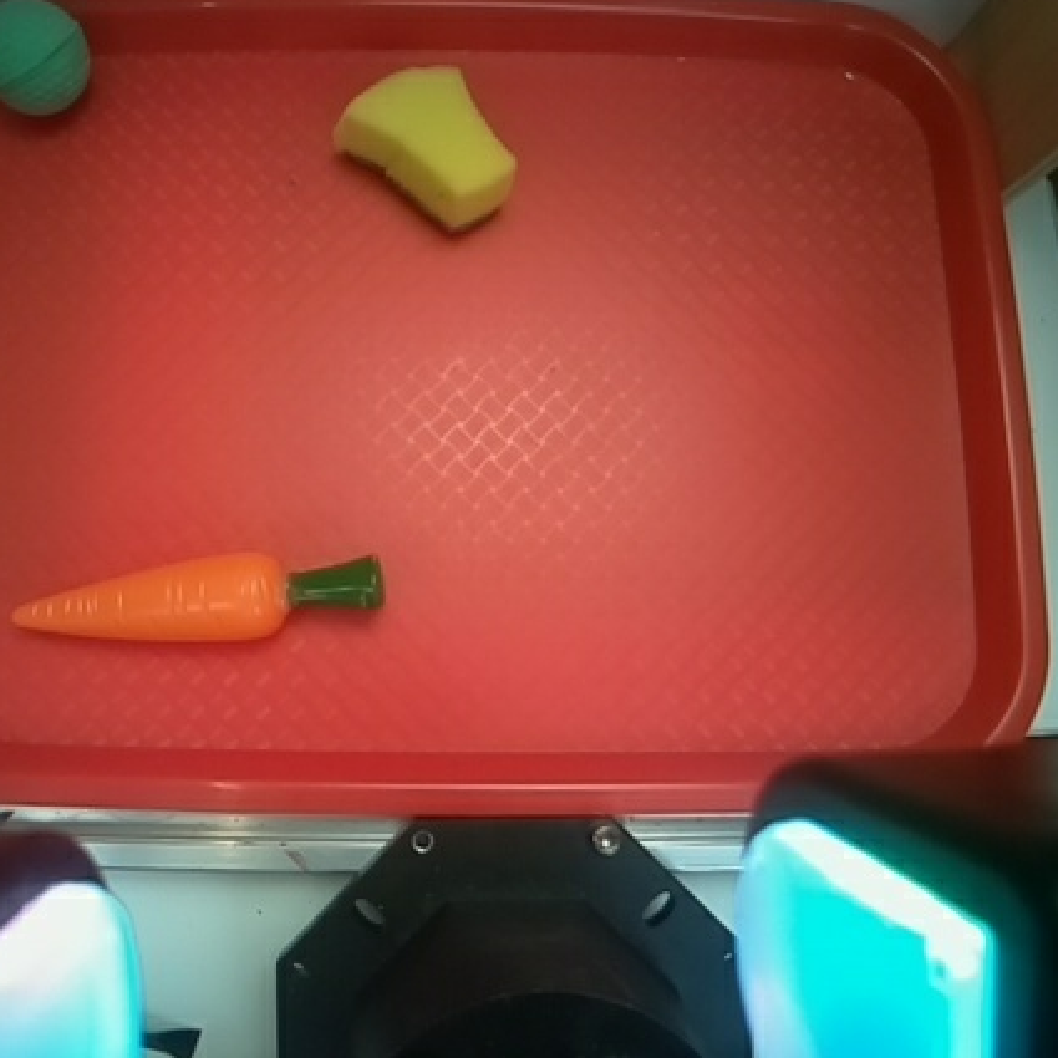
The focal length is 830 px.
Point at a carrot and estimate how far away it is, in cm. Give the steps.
Position in the image: (165, 601)
Opposite edges: (13, 615), (385, 587)
Span in the image = √((385 − 13)² + (615 − 587)²) = 373 px
Real span ≈ 12.6 cm
Depth = focal length × real span ÷ span in the image = 830 × 12.6 ÷ 373 = 28.0 cm
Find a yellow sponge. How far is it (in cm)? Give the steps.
Position in the image: (426, 148)
Opposite edges: (366, 87), (508, 191)
Span in the image = √((508 − 366)² + (191 − 87)²) = 176 px
Real span ≈ 6.2 cm
Depth = focal length × real span ÷ span in the image = 830 × 6.2 ÷ 176 = 29.2 cm
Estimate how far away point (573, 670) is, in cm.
27.8
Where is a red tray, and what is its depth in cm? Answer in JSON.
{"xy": [688, 441], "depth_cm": 28.5}
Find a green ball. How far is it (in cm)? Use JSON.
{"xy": [33, 58], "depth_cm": 27.2}
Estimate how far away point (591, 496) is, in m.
0.28
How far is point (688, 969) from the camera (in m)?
0.24
